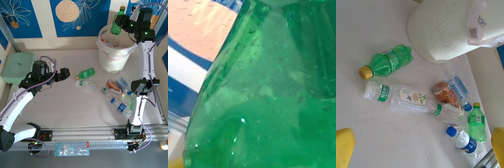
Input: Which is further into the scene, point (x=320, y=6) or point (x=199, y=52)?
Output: Point (x=199, y=52)
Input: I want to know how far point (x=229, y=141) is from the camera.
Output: 6.4 centimetres
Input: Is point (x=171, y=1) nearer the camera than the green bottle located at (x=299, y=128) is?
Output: No
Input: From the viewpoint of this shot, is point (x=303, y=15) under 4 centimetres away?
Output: No
